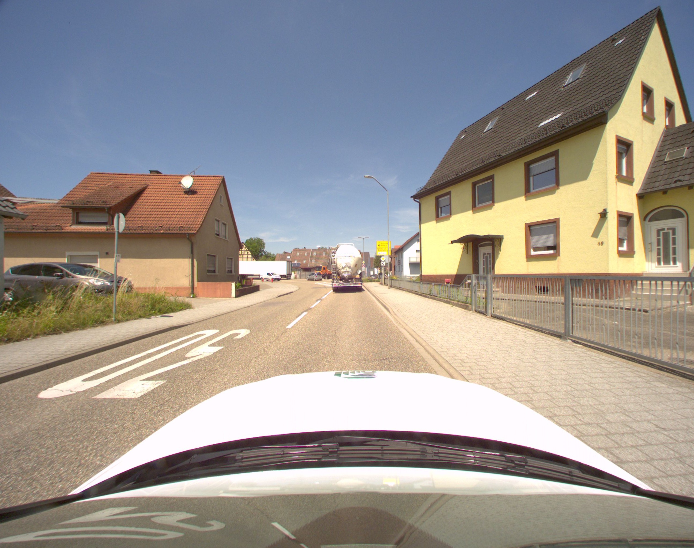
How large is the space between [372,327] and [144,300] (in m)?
8.62

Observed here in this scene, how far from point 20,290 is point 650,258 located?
21.5 meters

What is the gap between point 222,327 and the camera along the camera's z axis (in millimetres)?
7715

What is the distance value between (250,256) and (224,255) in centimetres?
4477

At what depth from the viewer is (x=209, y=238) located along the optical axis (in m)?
18.1

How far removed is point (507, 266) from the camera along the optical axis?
12.9 metres

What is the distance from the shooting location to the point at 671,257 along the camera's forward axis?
10.0 meters

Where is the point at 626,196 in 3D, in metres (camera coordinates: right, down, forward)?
(10.65, -2.91, 10.06)

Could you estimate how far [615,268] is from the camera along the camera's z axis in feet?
31.4

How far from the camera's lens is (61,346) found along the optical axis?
5307 millimetres

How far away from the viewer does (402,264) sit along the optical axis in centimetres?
4970

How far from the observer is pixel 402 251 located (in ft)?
160

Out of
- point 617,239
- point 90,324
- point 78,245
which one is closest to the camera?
point 90,324

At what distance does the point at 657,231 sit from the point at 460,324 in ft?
33.9

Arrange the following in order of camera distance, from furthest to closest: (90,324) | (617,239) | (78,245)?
(78,245)
(617,239)
(90,324)

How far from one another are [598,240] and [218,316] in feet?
47.9

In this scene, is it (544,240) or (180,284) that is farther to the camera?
(180,284)

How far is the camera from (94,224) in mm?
16000

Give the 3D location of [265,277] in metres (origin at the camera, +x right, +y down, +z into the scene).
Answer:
(-16.93, 0.88, 50.77)

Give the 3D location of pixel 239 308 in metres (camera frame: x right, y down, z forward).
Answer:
(-5.20, 1.65, 12.01)

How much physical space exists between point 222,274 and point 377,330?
57.5 ft

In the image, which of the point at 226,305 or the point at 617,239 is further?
the point at 226,305

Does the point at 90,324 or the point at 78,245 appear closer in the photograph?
the point at 90,324
